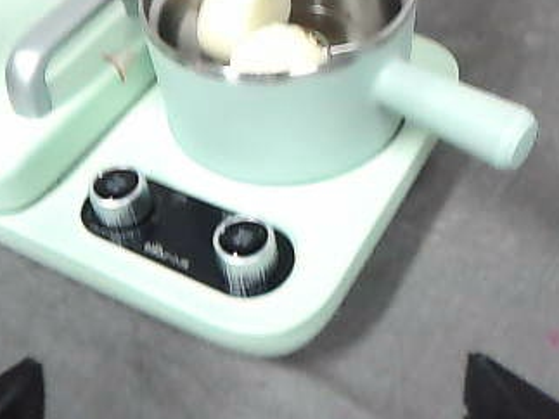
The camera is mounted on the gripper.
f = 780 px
- How far is pixel [201, 172] from the smooth cream loaf-shaped bun located at [248, 9]? In centimetres, please. Leave out the unit.
= 9.9
- Need depth of the smooth cream loaf-shaped bun located at [248, 9] from the camera. In centimetres, please. Leave out the unit.
= 45.1
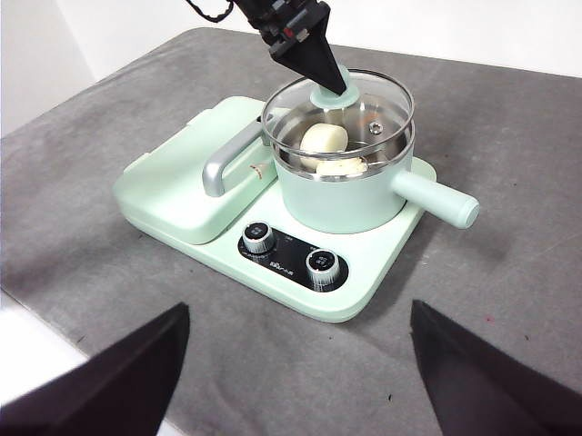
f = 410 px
- How far is the steamer located at [340, 203] from pixel [213, 390]? In centimetres, please. Leave out the unit.
= 22.6
- Need depth of the steamer located at [340, 203] from the camera. In centimetres, please. Leave out the unit.
= 42.3
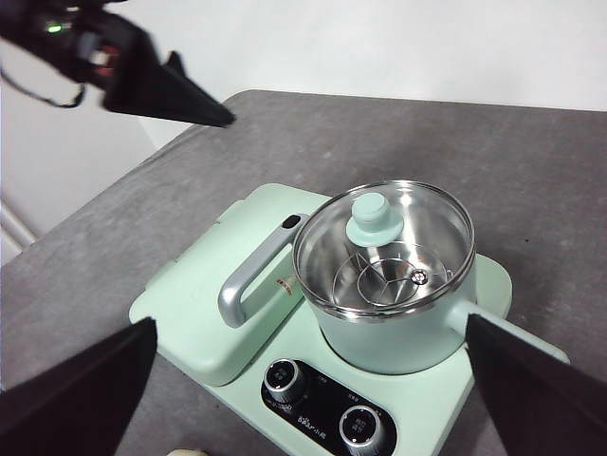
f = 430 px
- How far is pixel [341, 237] from the worktop located at [531, 171]? In centimetres, please. Leave out the unit.
= 33.8
- Need depth of pixel [1, 200] from the camera. In centimetres, please. Leave out the unit.
= 134.3
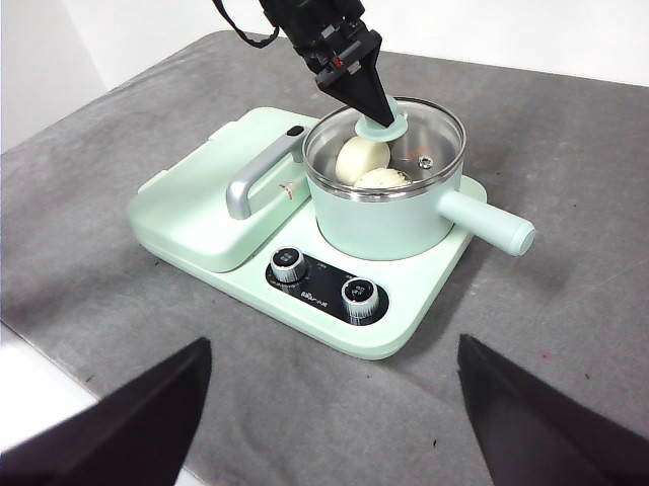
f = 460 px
- How far is pixel [2, 111] from pixel [361, 381]? In centimetres, please. Leave out the unit.
= 146.7
- Need depth of pixel [238, 211] from the camera. In centimetres, please. Leave out the unit.
= 46.8
